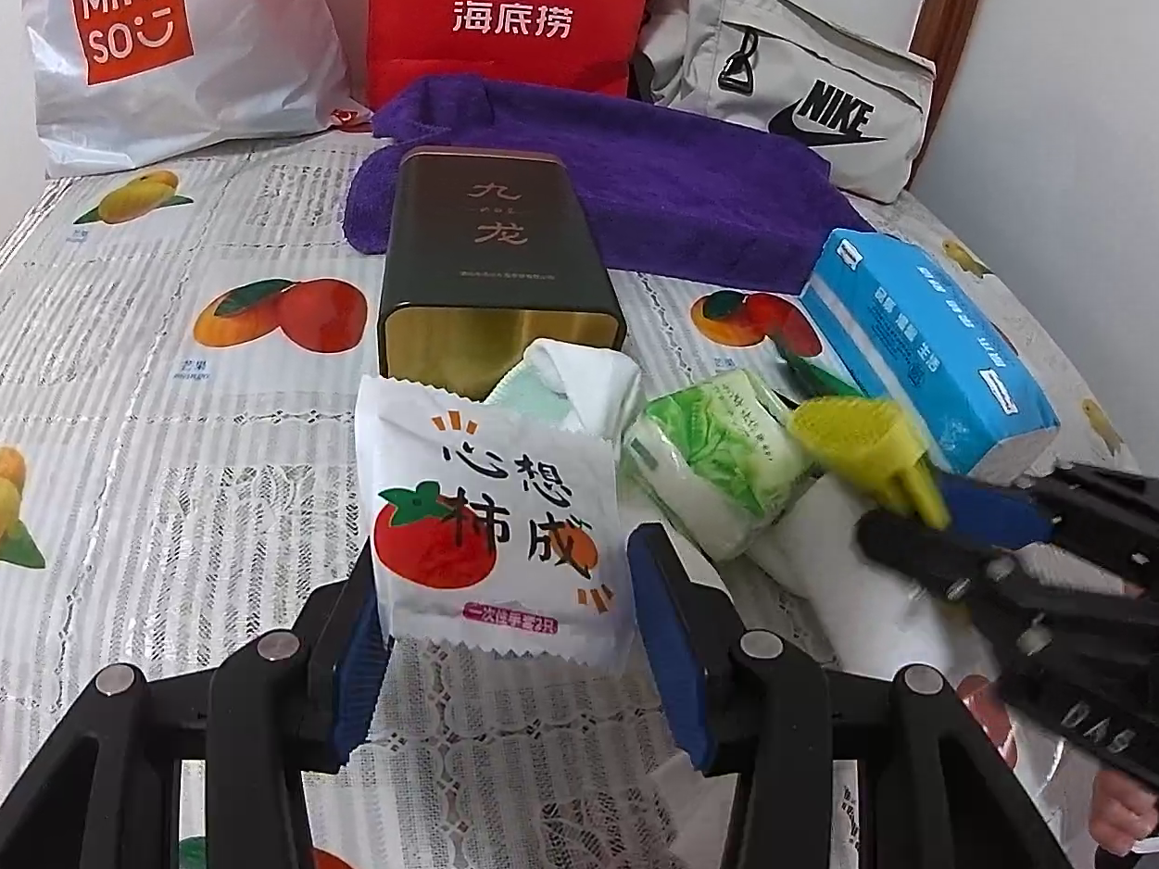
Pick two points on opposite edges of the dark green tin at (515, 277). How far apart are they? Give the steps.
Real size ≈ 7.7 cm
Edges: (384, 267), (613, 285)
Size in the image = √((613 - 384)² + (285 - 267)²) = 230 px
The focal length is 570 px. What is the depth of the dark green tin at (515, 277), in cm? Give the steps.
Depth = focal length · real size / size in the image = 570 · 7.7 / 230 = 19.1 cm
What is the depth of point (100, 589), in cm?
14.4
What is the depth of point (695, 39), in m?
0.419
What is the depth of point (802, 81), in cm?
41.2
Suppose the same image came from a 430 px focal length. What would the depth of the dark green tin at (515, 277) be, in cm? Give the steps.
Depth = focal length · real size / size in the image = 430 · 7.7 / 230 = 14.4 cm
